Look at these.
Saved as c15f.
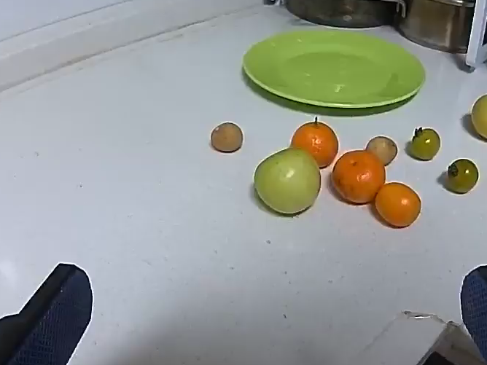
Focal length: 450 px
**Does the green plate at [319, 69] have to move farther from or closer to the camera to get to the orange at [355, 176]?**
closer

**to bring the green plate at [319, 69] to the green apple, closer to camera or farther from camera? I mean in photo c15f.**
closer

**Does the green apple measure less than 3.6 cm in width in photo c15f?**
nope

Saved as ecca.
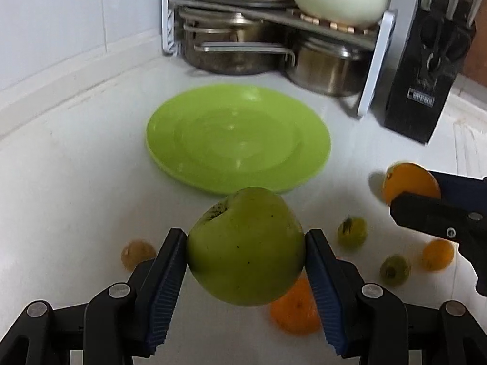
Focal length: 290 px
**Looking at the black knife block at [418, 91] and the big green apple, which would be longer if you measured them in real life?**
black knife block

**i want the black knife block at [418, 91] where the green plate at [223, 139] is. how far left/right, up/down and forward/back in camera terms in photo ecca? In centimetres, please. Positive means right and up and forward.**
(-28.0, -7.4, -1.3)

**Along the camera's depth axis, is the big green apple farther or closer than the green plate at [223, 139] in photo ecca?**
closer

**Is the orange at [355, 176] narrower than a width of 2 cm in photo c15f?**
nope

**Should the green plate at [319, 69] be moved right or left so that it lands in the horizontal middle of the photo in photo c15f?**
left

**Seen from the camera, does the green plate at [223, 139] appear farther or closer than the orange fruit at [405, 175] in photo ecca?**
farther

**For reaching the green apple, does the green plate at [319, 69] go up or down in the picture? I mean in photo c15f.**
down

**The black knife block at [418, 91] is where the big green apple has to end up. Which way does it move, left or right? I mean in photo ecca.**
right

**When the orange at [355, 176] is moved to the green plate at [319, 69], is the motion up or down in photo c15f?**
up

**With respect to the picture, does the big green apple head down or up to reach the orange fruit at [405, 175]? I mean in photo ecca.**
up

